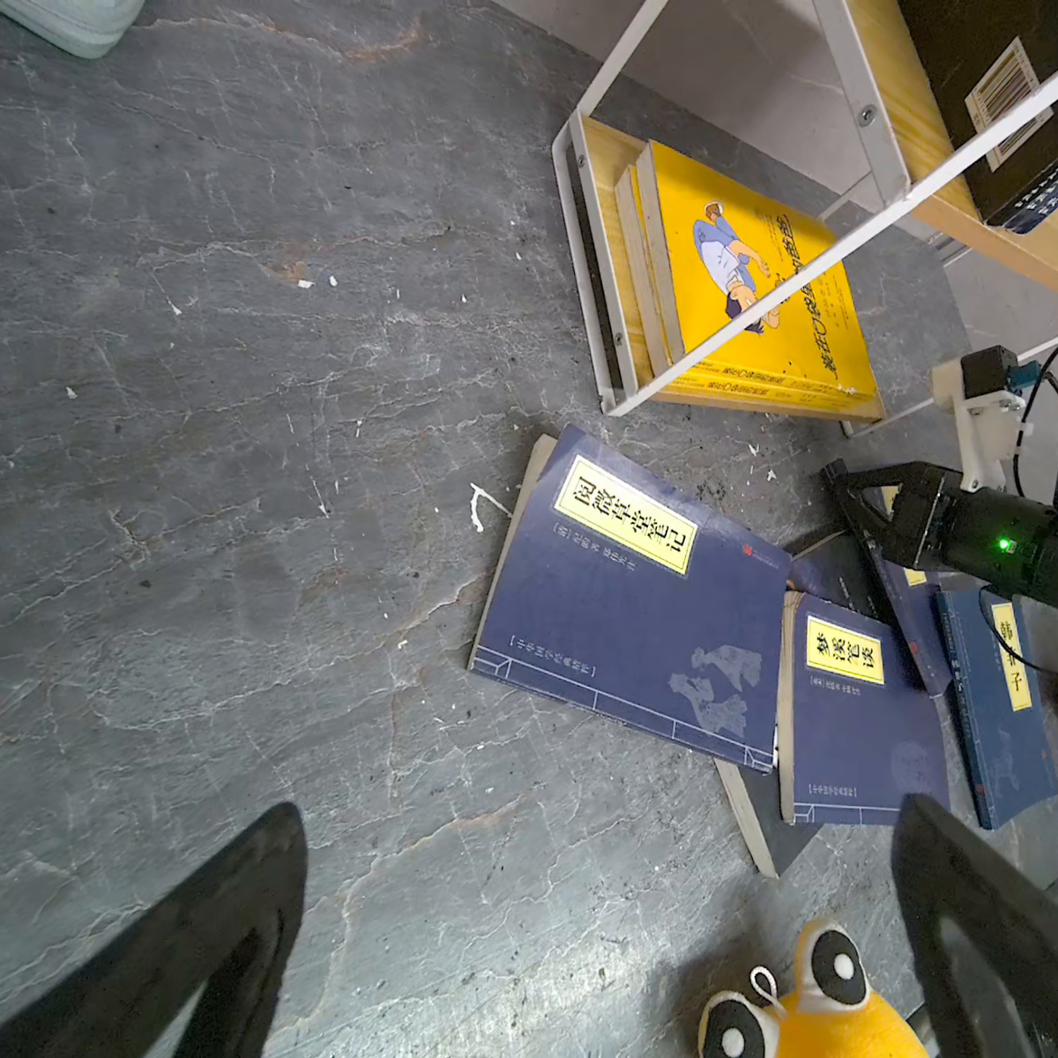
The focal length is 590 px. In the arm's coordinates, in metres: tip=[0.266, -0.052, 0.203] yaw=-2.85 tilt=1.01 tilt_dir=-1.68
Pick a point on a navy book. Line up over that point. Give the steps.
Navy book: pixel (630, 622)
Spot straight below the gripper: (348, 815)
Offset right in the image ~ 0.132 m
Offset up in the image ~ 0.087 m
Image right, in the arm's axes = (cos(yaw), sin(yaw)) = (cos(-2.85), sin(-2.85)) = (-0.958, -0.287)
Image up, in the arm's axes = (-sin(yaw), cos(yaw)) = (0.287, -0.958)
Move = offset right * image right + offset up * image up = 0.132 * (-0.958, -0.287) + 0.087 * (0.287, -0.958) = (-0.101, -0.121) m
New position = tip + move = (0.266, -0.052) + (-0.101, -0.121) = (0.165, -0.173) m
Length of the move = sqrt((-0.101)**2 + (-0.121)**2) = 0.158 m
Lined up before moving (within 0.02 m)? 0.158 >= 0.02, so no
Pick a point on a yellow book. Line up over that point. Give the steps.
Yellow book: pixel (724, 240)
Spot straight below the gripper: (348, 815)
Offset right in the image ~ 0.180 m
Offset up in the image ~ 0.333 m
Image right, in the arm's axes = (cos(yaw), sin(yaw)) = (cos(-2.85), sin(-2.85)) = (-0.958, -0.287)
Image up, in the arm's axes = (-sin(yaw), cos(yaw)) = (0.287, -0.958)
Move = offset right * image right + offset up * image up = 0.180 * (-0.958, -0.287) + 0.333 * (0.287, -0.958) = (-0.077, -0.371) m
New position = tip + move = (0.266, -0.052) + (-0.077, -0.371) = (0.189, -0.423) m
Length of the move = sqrt((-0.077)**2 + (-0.371)**2) = 0.379 m
Lined up before moving (within 0.02 m)? 0.379 >= 0.02, so no
